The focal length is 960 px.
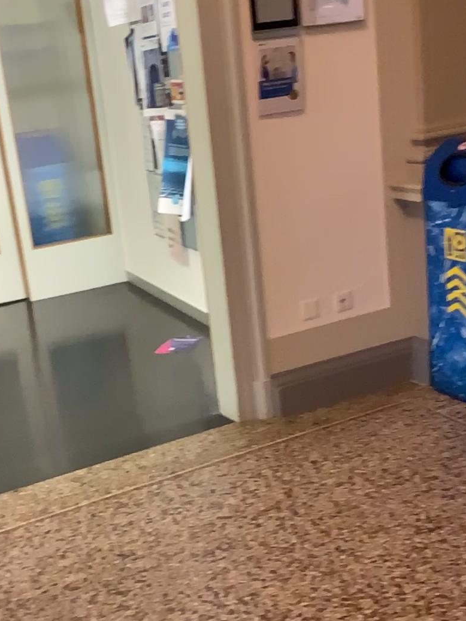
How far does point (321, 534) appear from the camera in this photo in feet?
10.1

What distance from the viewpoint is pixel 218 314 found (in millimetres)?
3945

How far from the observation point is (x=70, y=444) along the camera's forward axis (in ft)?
13.1

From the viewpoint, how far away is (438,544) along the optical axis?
2969 millimetres

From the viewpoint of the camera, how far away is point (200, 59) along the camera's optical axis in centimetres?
365

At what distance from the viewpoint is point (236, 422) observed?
4.02m

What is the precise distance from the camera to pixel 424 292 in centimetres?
416

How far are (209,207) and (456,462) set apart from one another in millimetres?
1362

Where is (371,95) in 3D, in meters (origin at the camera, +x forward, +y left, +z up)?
(4.08, -0.59, 0.92)

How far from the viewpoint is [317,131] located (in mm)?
3974

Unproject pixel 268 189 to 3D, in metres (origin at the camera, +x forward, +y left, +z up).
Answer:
(3.90, -0.14, 0.49)

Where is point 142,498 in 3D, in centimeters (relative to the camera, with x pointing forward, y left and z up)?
(345, 33, -68)

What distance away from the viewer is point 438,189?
385 centimetres
